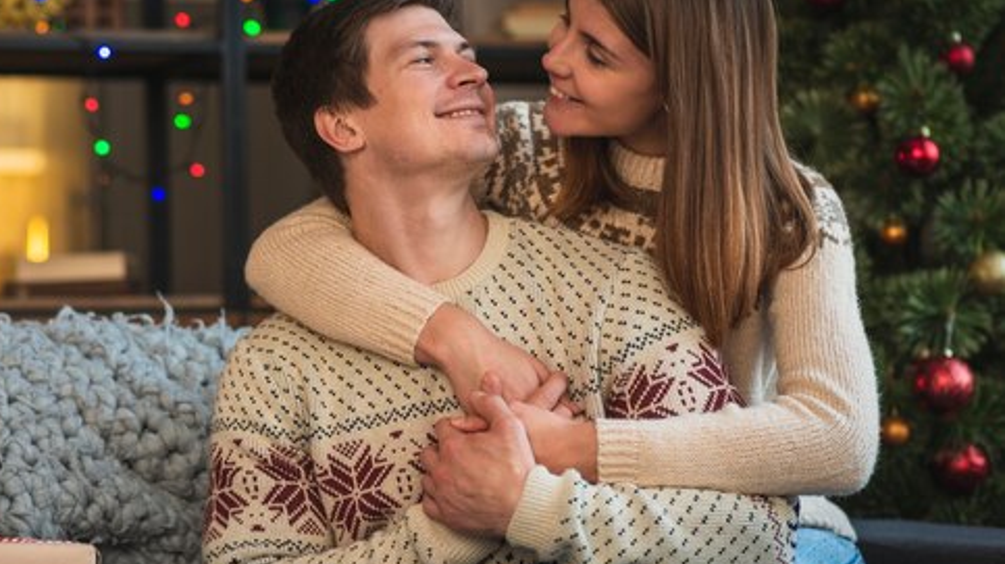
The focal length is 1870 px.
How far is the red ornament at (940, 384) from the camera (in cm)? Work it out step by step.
Endpoints: (912, 383), (976, 383)
Real span ≈ 9.7 cm
Span in pixels = 976 - 912 = 64 px
Distance = focal length × real span / span in pixels = 1870 × 9.7 / 64 = 283.4 cm
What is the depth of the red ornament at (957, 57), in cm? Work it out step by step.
Endpoints: (945, 48), (975, 65)
Real span ≈ 5.5 cm
Span in pixels = √((975 - 945)² + (65 - 48)²) = 34 px
Distance = focal length × real span / span in pixels = 1870 × 5.5 / 34 = 302.5 cm
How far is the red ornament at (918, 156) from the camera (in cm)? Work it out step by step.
Endpoints: (895, 154), (941, 154)
Real span ≈ 7.3 cm
Span in pixels = 941 - 895 = 46 px
Distance = focal length × real span / span in pixels = 1870 × 7.3 / 46 = 296.8 cm
